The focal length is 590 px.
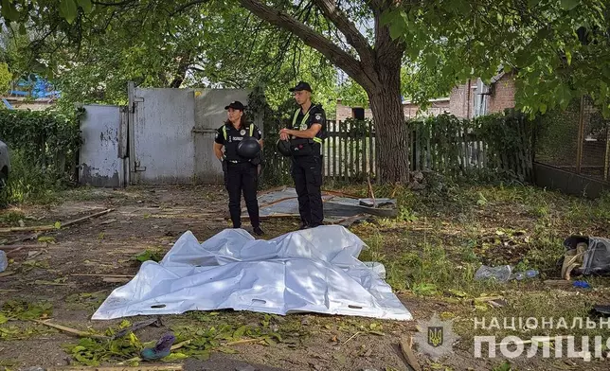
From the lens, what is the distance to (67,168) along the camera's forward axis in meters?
13.7

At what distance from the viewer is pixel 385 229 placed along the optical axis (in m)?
8.78

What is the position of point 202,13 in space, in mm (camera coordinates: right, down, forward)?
(-2311, -3865, 13219)

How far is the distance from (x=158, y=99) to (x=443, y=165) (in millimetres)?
6829

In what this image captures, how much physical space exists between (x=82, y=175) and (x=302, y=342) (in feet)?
35.0

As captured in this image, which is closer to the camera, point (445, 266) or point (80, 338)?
point (80, 338)

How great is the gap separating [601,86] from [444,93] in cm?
868

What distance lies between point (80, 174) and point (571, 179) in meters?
10.9

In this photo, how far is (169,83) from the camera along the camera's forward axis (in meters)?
18.3

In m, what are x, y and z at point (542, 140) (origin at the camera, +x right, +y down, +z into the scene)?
(5.67, -1.07, 14.05)

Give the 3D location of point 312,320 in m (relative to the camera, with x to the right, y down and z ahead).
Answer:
(0.06, 1.10, 4.79)

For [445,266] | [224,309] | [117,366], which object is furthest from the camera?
[445,266]

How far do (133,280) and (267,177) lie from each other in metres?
8.20

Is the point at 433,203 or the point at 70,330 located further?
the point at 433,203

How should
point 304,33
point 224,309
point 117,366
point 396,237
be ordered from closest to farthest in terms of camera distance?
point 117,366, point 224,309, point 396,237, point 304,33

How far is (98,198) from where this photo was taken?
12.0 m

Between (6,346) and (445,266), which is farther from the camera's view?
(445,266)

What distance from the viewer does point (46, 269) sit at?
653cm

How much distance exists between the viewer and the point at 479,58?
22.1 feet

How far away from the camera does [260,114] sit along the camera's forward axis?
13453 mm

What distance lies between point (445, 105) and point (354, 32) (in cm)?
2590

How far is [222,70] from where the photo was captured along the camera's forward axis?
1611 cm

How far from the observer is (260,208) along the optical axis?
9648mm
